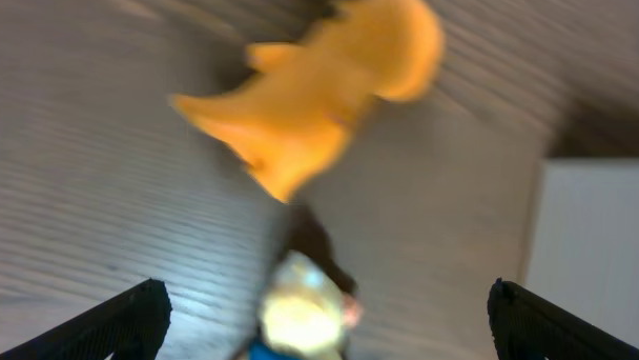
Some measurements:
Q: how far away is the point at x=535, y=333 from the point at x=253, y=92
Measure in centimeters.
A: The segment joining the point at x=253, y=92 and the point at x=535, y=333 has a length of 15.0 centimeters.
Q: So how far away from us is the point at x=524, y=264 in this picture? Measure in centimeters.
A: From the lens, the point at x=524, y=264 is about 26.7 centimeters away.
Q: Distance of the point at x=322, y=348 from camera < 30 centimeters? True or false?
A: True.
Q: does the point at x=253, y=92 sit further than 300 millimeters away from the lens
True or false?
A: False.
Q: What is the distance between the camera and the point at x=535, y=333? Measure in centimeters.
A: The estimated depth of the point at x=535, y=333 from the camera is 7.5 centimeters.
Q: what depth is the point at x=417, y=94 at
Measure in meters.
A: The point at x=417, y=94 lies at roughly 0.242 meters from the camera.
